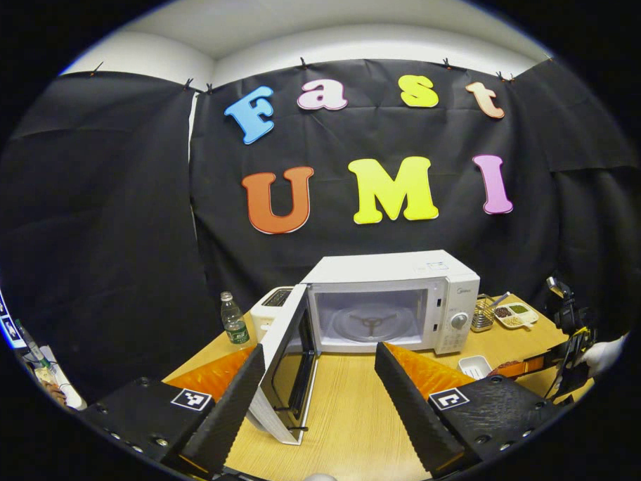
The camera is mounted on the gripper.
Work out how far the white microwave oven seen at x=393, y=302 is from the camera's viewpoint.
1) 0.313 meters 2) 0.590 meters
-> 2
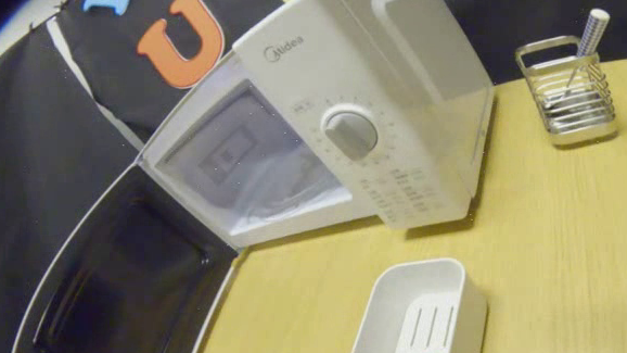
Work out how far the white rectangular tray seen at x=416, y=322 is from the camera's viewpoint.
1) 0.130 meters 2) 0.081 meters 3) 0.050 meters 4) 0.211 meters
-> 4
